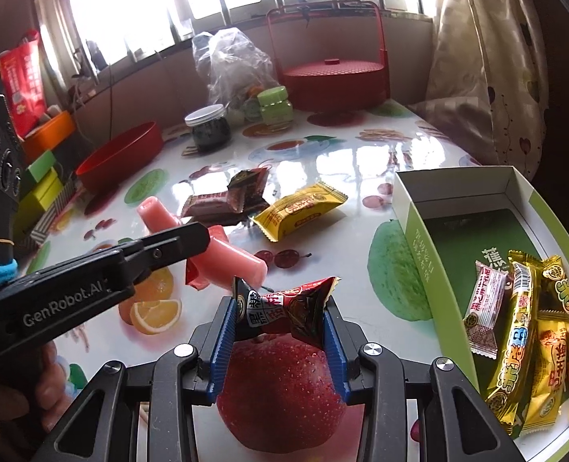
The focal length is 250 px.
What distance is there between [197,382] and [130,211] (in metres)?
0.314

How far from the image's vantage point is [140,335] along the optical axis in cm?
16.3

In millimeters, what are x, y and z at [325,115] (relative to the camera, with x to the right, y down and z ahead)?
(73, -201, 395)

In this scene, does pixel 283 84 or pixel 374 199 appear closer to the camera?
pixel 374 199

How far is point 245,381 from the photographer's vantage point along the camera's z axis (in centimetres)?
13.0

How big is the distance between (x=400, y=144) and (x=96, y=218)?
0.469 meters

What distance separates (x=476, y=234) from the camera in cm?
16.4

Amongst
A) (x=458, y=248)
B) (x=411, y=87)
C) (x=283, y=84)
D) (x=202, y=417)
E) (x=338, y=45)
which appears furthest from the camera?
(x=411, y=87)

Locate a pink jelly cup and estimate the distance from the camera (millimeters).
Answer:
(232, 264), 145 millimeters

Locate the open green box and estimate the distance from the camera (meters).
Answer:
[413,222], 0.158 meters

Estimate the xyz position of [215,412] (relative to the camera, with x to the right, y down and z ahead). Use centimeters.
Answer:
(-4.1, 11.0, 11.6)

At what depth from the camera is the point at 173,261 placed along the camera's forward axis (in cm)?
11.8

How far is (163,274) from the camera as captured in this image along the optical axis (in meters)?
0.204

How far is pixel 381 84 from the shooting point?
391 millimetres

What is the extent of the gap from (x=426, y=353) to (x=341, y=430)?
67 millimetres

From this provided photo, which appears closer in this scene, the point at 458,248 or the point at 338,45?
the point at 458,248

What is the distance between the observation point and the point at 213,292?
0.597ft

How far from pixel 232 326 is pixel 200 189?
22.7 centimetres

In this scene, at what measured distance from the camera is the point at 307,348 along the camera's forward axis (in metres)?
0.139
